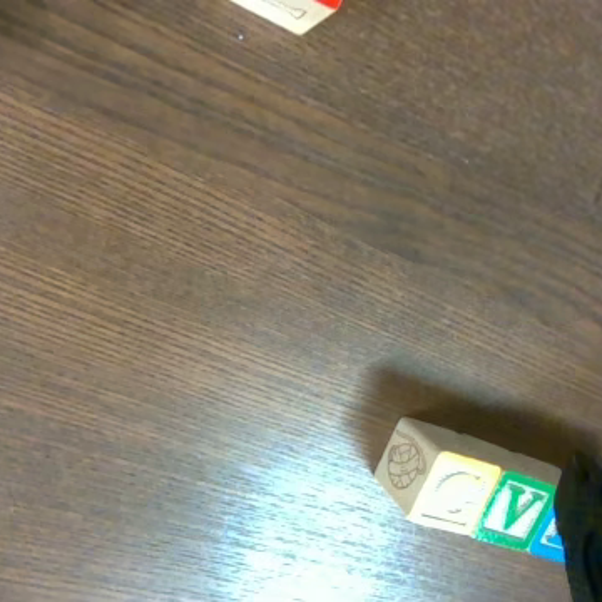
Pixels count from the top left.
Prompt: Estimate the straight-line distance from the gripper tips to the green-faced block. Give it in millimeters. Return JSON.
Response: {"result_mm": 162}

